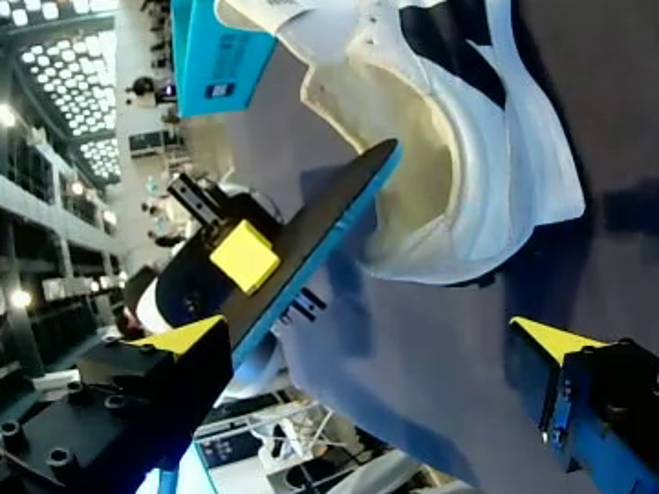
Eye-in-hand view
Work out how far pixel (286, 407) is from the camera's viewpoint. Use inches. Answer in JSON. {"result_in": 150.9}
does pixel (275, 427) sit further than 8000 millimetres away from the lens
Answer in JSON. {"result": false}
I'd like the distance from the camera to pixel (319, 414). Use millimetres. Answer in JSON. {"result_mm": 3656}
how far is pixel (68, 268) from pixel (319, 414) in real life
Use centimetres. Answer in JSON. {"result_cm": 567.6}
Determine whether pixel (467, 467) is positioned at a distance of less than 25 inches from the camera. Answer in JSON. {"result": true}
